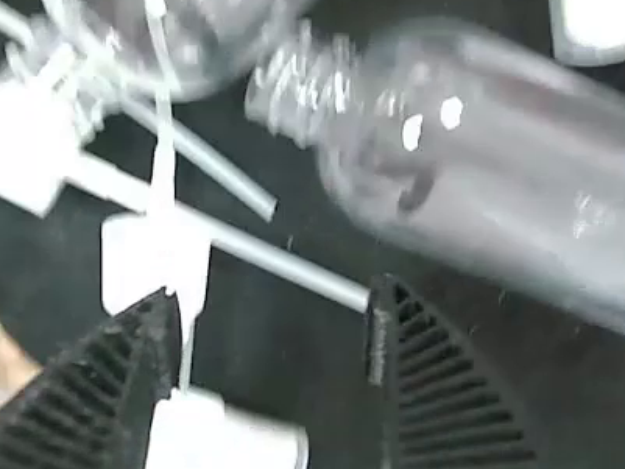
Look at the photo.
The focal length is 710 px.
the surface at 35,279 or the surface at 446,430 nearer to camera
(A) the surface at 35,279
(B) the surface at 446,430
(B)
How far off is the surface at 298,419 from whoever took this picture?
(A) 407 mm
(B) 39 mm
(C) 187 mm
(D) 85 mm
(C)
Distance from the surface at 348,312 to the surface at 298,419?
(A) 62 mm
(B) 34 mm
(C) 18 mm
(B)
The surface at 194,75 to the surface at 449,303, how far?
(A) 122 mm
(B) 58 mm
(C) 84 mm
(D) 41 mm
(C)
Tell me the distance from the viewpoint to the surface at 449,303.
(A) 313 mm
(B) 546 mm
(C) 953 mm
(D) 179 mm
(D)
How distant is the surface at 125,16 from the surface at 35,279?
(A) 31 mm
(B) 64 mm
(B)
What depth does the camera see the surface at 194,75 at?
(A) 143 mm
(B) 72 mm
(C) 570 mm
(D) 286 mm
(A)
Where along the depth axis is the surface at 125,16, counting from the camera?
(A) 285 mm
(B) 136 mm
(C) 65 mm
(B)
